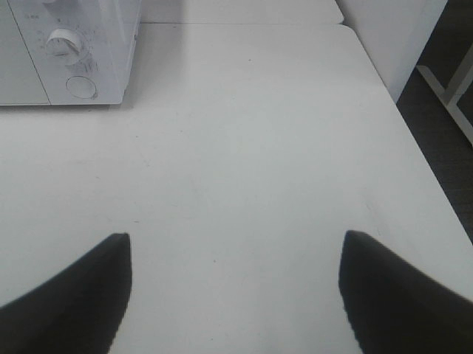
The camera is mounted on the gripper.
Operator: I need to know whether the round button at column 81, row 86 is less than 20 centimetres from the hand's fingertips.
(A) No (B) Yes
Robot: (A)
